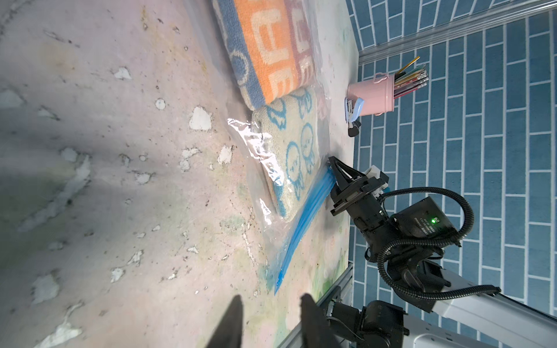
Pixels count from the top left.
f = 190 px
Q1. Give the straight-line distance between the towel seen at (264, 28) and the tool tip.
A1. 7.7 inches

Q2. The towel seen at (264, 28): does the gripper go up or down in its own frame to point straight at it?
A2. up

